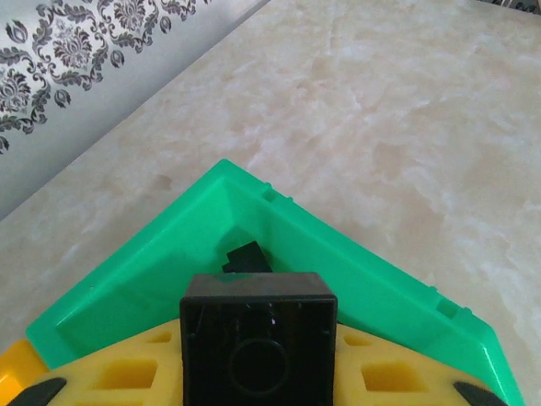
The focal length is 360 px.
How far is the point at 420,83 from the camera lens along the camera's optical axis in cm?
33.2

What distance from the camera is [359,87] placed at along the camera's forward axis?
1.093 feet

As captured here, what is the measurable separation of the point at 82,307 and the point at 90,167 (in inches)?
7.10

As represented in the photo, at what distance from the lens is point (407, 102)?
0.320 metres

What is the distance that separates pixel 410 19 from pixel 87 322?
0.410 meters

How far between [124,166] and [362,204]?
0.192 meters

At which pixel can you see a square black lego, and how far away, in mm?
(258, 342), 69 mm

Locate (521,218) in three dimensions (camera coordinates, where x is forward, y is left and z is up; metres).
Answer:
(0.251, -0.170, -0.011)

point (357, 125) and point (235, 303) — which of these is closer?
point (235, 303)

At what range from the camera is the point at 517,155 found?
0.282m

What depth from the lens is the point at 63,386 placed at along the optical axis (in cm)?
5.9

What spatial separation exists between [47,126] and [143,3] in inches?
5.18

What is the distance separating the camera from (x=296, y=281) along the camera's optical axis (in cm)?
7.8

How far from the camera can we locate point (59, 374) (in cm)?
6.3

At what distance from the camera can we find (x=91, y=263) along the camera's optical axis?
0.811ft

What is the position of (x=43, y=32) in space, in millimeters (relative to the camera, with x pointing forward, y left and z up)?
(250, 161, 121)

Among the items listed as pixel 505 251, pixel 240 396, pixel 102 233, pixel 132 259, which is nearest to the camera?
pixel 240 396

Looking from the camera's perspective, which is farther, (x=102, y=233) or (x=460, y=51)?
(x=460, y=51)
